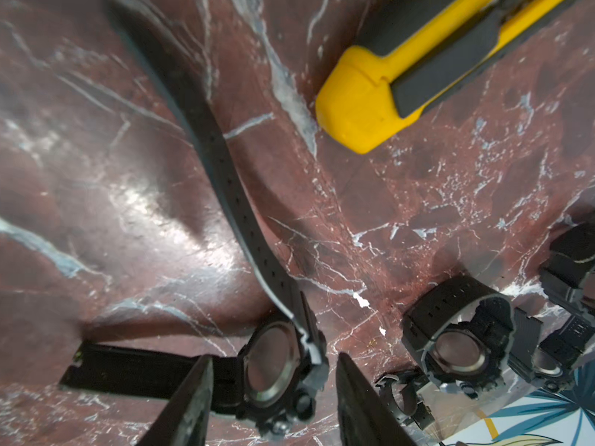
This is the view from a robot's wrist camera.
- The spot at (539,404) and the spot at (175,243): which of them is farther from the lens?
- The spot at (539,404).
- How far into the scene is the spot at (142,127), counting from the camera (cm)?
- 7.4 centimeters.
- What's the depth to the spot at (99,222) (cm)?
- 8.5 centimeters.
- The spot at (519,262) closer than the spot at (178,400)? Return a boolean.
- False
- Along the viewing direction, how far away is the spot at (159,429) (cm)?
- 5.9 centimeters.
